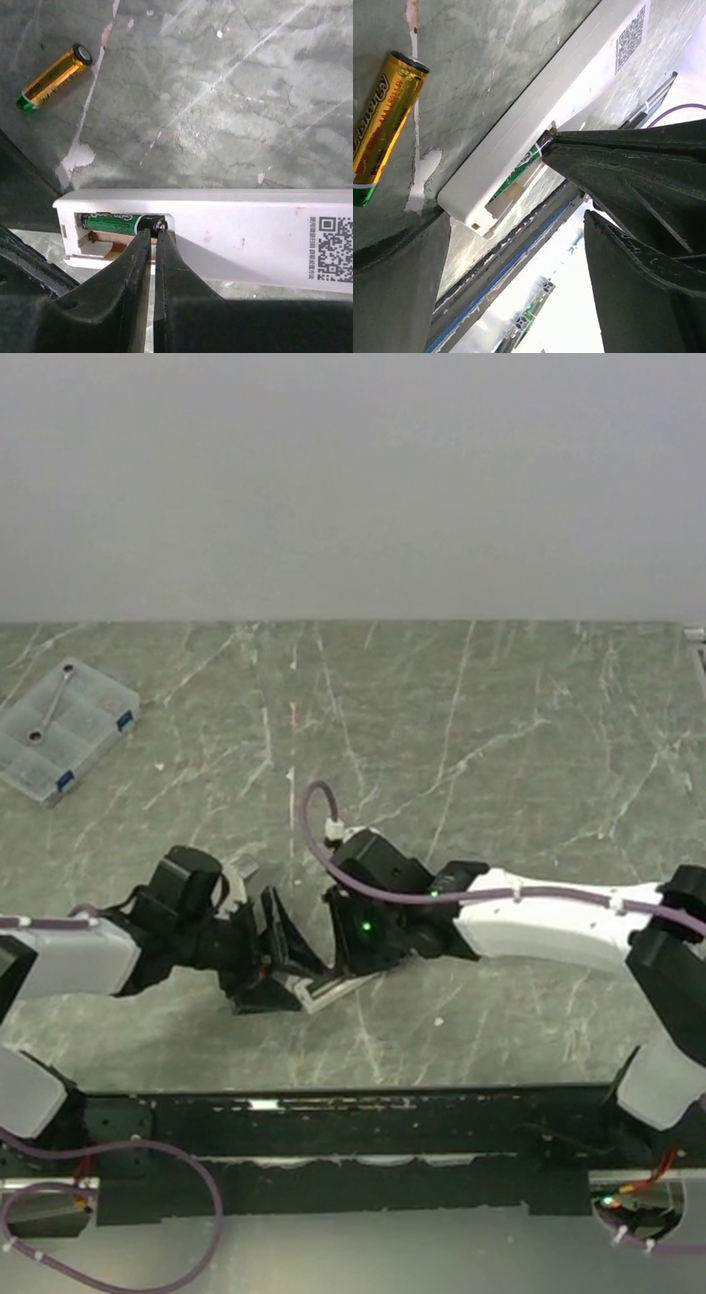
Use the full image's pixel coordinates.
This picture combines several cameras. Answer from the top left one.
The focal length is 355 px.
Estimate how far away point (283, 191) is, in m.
0.14
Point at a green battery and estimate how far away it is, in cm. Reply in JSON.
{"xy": [112, 223], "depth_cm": 16.0}
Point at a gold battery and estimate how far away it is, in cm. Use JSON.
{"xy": [53, 79], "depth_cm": 15.1}
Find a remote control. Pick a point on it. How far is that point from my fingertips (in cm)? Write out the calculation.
Where the fingertips would meet: at (153, 238), depth ≈ 14.9 cm
Remote control: at (271, 232), depth ≈ 13.2 cm
Forward = object depth - fingertip depth = 13.2 - 14.9 = -1.7 cm
Right of the fingertips ≈ 4.5 cm
Down from the fingertips ≈ -0.4 cm
Total distance = sqrt(forward^2 + right^2 + down^2) = sqrt((-1.7)^2 + 4.5^2 + (-0.4)^2) = 4.8 cm
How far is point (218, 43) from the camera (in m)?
0.13
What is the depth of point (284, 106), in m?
0.13
